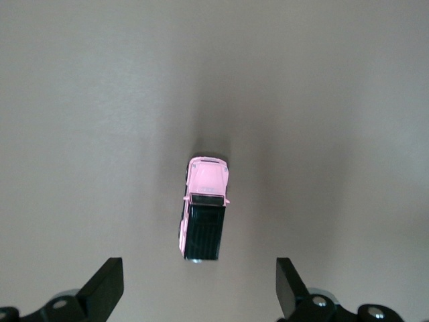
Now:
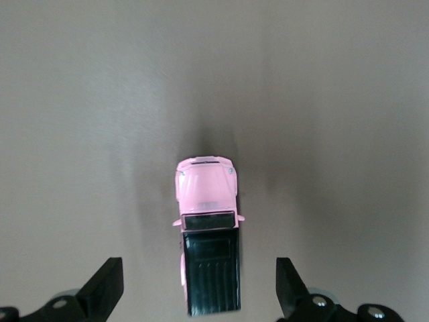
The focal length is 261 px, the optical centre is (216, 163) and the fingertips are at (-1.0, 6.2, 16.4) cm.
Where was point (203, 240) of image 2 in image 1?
[202, 211]
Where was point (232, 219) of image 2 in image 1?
[221, 200]
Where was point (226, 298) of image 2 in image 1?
[210, 250]
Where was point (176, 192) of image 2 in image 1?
[188, 177]
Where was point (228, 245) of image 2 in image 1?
[217, 216]
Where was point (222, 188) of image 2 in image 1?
[218, 180]
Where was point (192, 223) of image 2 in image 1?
[195, 199]
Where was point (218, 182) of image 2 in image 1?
[216, 175]
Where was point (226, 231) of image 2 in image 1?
[217, 207]
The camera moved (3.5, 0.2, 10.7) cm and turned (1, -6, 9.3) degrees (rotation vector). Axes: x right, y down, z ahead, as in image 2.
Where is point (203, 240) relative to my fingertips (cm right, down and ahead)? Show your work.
Same point in image 1: (202, 211)
Lens distortion: small
Without the rotation = (202, 211) rotated by (-1, 6, -9.3) degrees = (238, 215)
Disparity in x = 238 - 203 = 35 px
Pixels from centre = 238 - 216 = 22 px
Depth = (focal length * move right - pixels from centre * move ahead) / disparity = (261 * 3.5 - 22 * 10.7) / 35 = (913.5 - 235.4) / 35 = 678.1 / 35 = 19.4 cm
Right of the camera = (x - centre x) * depth / focal length = (203 - 216) * 19.4 / 261 = -1.0 cm
Down from the camera = (y - centre y) * depth / focal length = (240 - 163) * 19.4 / 261 = 5.7 cm
Offset = (right, down, depth) - fingertips = (-1.0, 5.7, 19.4) - (-1.0, 6.2, 16.4) = (0.0, -0.5, 3.0) cm
Would closing now pinch that exact spot? no
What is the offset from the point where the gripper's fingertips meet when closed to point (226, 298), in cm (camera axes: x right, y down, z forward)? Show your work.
Same point in image 1: (210, 250)
Lens distortion: small
Without the rotation = (210, 250) rotated by (-1, 6, -9.3) degrees = (252, 253)
Disparity in y = 253 - 298 = -45 px
Pixels from centre = 253 - 163 = 90 px
Depth = (focal length * move down - pixels from centre * move ahead) / disparity = (261 * 0.2 - 90 * 10.7) / (-45) = (52.2 - 963) / (-45) = -910.8 / (-45) = 20.2 cm
Right of the camera = (x - centre x) * depth / focal length = (226 - 216) * 20.2 / 261 = 0.8 cm
Down from the camera = (y - centre y) * depth / focal length = (298 - 163) * 20.2 / 261 = 10.4 cm
Offset = (right, down, depth) - fingertips = (0.8, 10.4, 20.2) - (-1.0, 6.2, 16.4) = (1.8, 4.2, 3.8) cm
Would closing now pinch that exact spot? no
